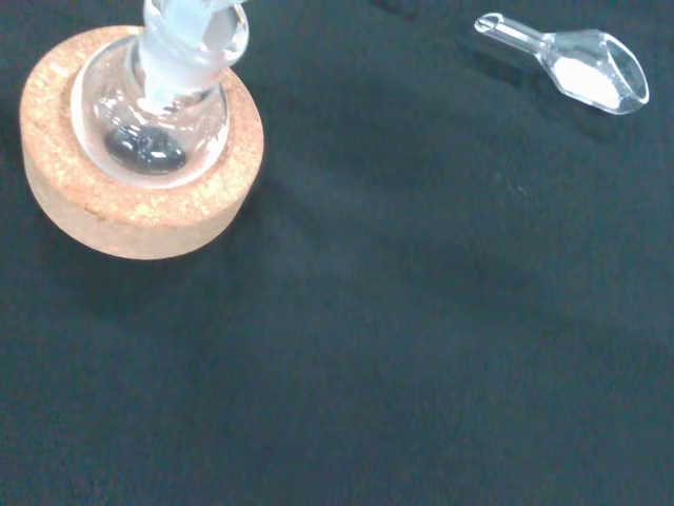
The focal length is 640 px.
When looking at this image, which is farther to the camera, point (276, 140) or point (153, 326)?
point (276, 140)

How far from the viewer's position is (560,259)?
303 mm

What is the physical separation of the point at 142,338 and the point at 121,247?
0.03m

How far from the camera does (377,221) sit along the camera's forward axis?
0.27 meters

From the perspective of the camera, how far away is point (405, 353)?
25.3 cm

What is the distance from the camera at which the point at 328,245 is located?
258mm

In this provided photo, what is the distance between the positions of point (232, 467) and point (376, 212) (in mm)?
118

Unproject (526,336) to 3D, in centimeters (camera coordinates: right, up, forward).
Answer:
(8.0, -3.6, 27.8)

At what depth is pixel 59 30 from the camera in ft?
0.82

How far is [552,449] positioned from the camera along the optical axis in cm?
26.2

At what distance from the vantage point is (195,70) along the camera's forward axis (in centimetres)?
18.6

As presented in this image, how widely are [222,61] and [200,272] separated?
0.08m

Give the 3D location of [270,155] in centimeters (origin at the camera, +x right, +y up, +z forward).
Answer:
(-2.9, 4.1, 26.4)

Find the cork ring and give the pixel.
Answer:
(140, 224)

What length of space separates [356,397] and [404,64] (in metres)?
0.17

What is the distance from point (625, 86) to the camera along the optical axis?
0.36m

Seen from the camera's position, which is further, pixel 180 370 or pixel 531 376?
pixel 531 376
